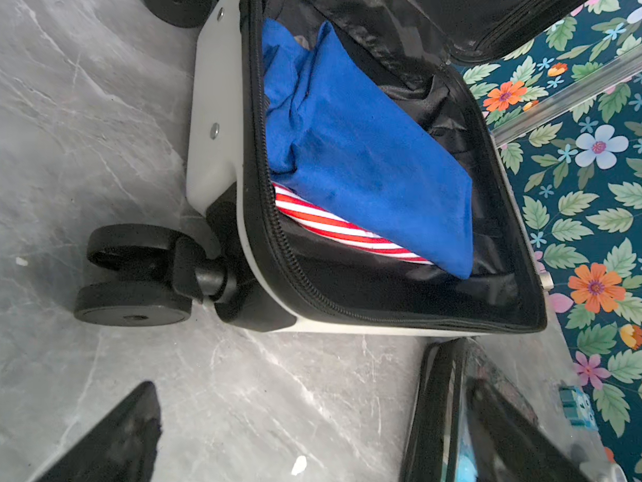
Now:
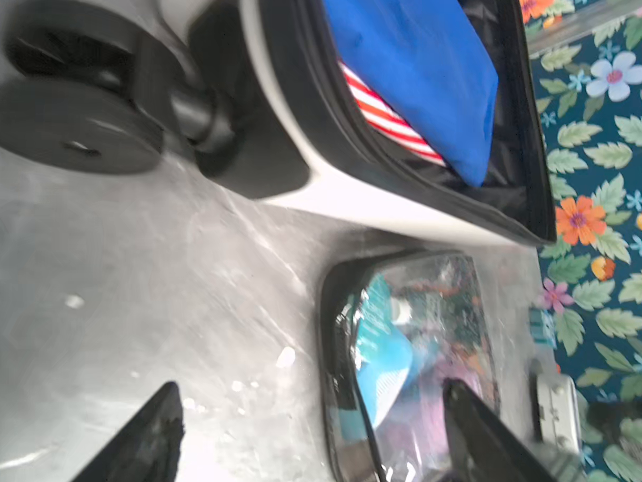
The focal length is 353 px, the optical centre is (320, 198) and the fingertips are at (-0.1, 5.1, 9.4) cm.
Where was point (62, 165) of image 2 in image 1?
[121, 325]
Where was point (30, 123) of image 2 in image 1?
[105, 310]
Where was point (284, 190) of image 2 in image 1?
[278, 327]
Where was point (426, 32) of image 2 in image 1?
[393, 166]
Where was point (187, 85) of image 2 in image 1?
[206, 259]
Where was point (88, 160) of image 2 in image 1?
[139, 322]
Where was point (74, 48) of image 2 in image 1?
[132, 251]
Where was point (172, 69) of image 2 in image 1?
[196, 252]
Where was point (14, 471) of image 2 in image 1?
out of view
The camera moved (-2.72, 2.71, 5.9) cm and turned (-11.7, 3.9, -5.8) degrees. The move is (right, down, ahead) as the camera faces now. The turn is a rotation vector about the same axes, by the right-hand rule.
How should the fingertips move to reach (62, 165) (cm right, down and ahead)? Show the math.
Match in image 1: (121, 325)
Lens distortion: small, but non-square pixels can throw off triangulation
Estimated depth ≈ 14.7 cm
Right of the camera = (x - centre x) * depth / focal length = (62 - 320) * 14.7 / 353 = -10.7 cm
Down from the camera = (y - centre y) * depth / focal length = (165 - 198) * 14.7 / 353 = -1.4 cm
From the fingertips = (right, down, depth) - fingertips = (-10.7, -1.4, 14.7) - (-0.1, 5.1, 9.4) = (-10.6, -6.5, 5.3) cm
Is that point where the fingertips would close? no
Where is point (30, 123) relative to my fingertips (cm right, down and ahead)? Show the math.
Match in image 1: (105, 310)
Lens distortion: small, but non-square pixels can throw off triangulation
Estimated depth ≈ 11.3 cm
Right of the camera = (x - centre x) * depth / focal length = (30 - 320) * 11.3 / 353 = -9.3 cm
Down from the camera = (y - centre y) * depth / focal length = (123 - 198) * 11.3 / 353 = -2.4 cm
From the fingertips = (right, down, depth) - fingertips = (-9.3, -2.4, 11.3) - (-0.1, 5.1, 9.4) = (-9.2, -7.5, 1.9) cm
Is that point where the fingertips would close? no
